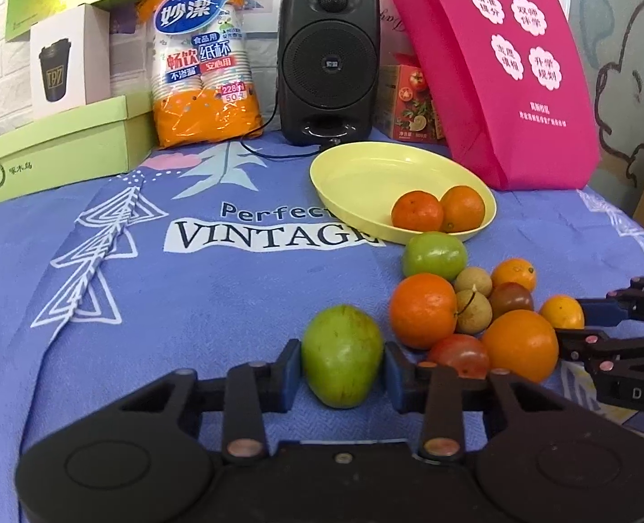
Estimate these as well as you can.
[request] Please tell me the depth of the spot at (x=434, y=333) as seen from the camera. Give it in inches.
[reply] 6.1
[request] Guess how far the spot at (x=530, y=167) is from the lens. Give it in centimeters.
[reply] 35.0
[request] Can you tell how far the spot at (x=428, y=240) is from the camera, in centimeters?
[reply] 21.1
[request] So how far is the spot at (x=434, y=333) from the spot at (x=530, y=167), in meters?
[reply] 0.320
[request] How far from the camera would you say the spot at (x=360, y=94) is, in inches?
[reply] 15.3
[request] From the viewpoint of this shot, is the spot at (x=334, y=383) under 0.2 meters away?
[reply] yes
